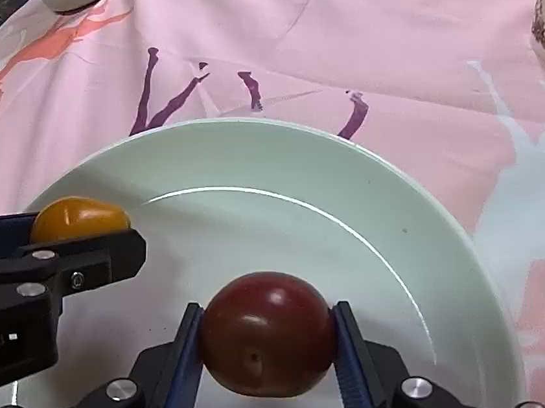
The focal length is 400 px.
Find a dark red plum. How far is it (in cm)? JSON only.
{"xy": [267, 333], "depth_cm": 10.4}
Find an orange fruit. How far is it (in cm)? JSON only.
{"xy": [79, 218], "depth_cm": 13.8}
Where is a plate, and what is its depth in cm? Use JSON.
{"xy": [277, 179], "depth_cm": 18.1}
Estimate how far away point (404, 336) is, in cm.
14.2
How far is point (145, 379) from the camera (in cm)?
8.4
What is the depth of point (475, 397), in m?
0.115
